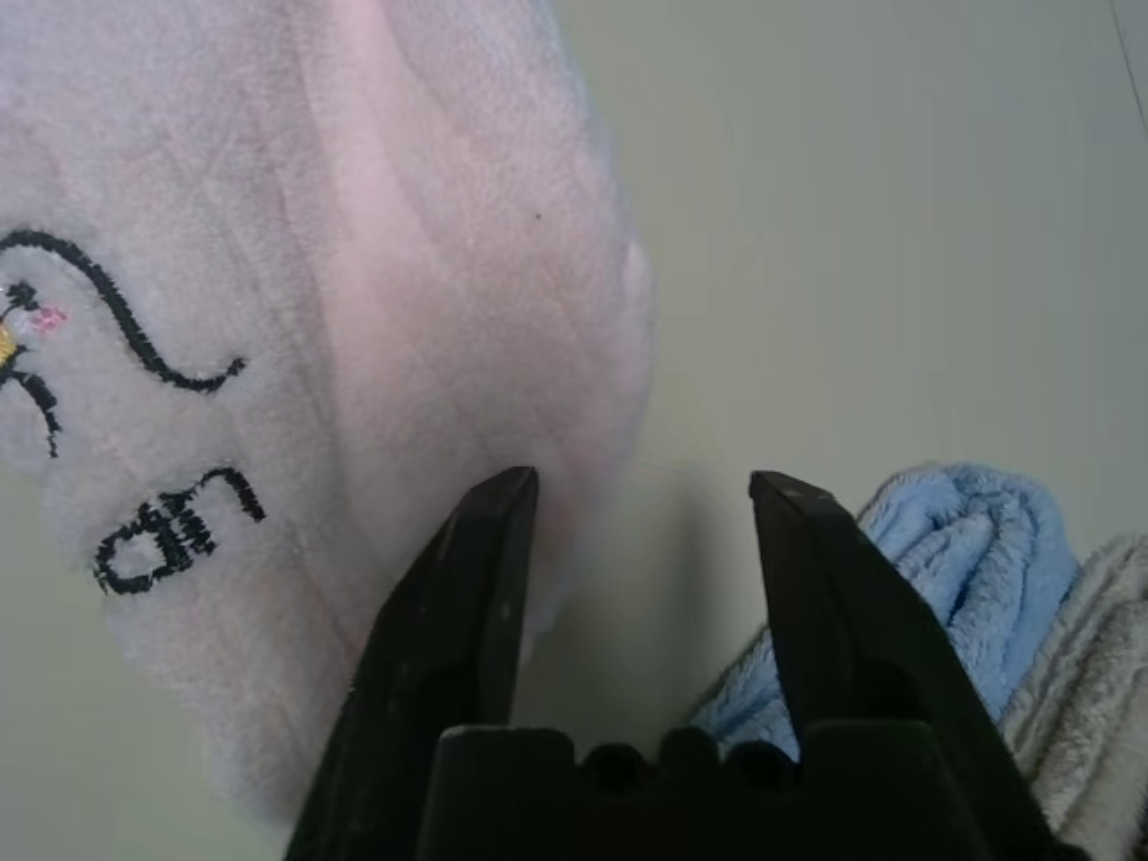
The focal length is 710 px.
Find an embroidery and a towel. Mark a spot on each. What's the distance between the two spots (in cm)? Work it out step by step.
Embroidery: at (165, 537), depth ≈ 10.8 cm
Towel: at (325, 273), depth ≈ 12.4 cm
Difference in the image plane ≈ 4.8 cm
Depth difference = 12.4 - 10.8 = 1.6 cm
Total distance = sqrt(difference in the image plane^2 + depth difference^2) = sqrt(4.8^2 + 1.6^2) = 5.1 cm
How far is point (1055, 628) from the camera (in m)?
0.159
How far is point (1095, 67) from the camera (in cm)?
26.9
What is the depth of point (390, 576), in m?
0.128
